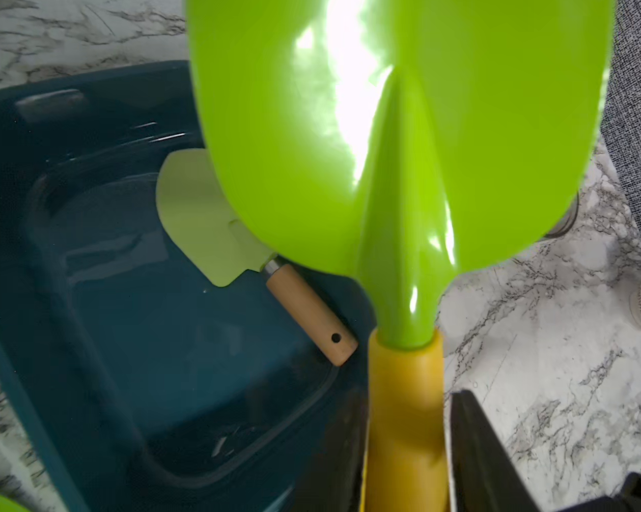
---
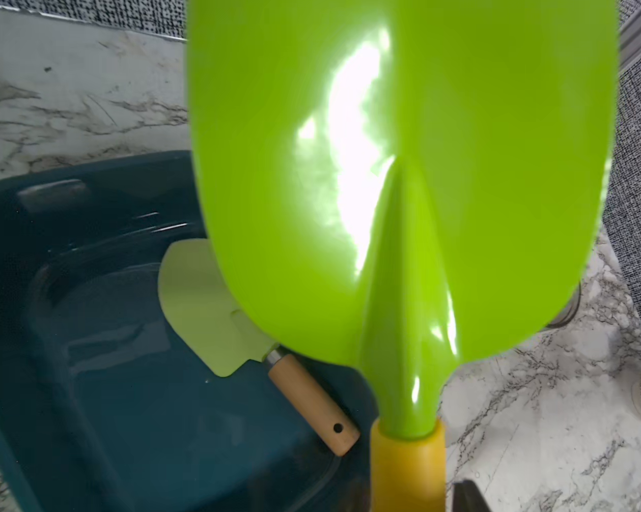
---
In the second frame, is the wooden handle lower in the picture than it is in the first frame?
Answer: yes
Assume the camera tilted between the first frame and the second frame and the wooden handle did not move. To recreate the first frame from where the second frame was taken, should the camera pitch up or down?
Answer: down
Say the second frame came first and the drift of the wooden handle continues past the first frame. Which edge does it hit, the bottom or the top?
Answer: the top
